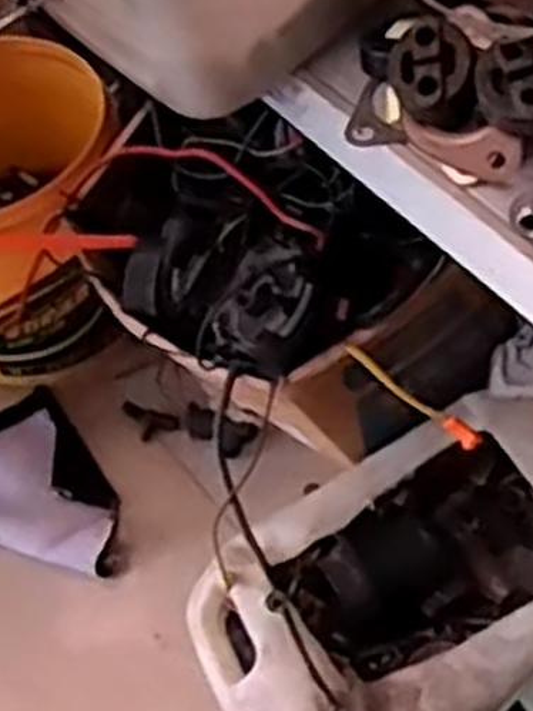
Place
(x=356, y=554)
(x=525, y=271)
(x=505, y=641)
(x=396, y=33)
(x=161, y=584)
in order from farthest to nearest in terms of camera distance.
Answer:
(x=161, y=584) > (x=356, y=554) > (x=505, y=641) > (x=396, y=33) > (x=525, y=271)

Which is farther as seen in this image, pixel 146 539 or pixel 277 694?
pixel 146 539

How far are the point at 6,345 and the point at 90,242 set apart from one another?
0.538 feet

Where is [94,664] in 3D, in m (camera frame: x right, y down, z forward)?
(-0.153, 0.276, 1.041)

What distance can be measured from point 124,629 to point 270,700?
0.221 m

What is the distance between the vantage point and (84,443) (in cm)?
111.6

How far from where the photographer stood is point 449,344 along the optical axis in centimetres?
90.1

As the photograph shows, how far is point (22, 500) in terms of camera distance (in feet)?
3.548

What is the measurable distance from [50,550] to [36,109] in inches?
18.99

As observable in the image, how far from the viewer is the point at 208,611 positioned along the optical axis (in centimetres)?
94.0

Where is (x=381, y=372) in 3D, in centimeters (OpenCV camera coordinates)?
(8.8, 1.3, 86.3)

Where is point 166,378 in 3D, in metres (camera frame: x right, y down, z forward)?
(-0.100, 0.022, 1.148)

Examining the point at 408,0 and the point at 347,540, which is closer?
the point at 408,0

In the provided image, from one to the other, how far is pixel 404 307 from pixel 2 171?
61.6 centimetres

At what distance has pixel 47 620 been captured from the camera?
1038 mm

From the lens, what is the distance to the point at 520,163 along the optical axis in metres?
0.638

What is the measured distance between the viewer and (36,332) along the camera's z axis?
1090 mm

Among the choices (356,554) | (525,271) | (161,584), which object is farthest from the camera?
(161,584)

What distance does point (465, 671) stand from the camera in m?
0.830

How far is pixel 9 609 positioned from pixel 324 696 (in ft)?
1.103

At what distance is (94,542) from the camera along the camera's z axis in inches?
41.21

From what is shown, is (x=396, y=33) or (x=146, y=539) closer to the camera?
(x=396, y=33)
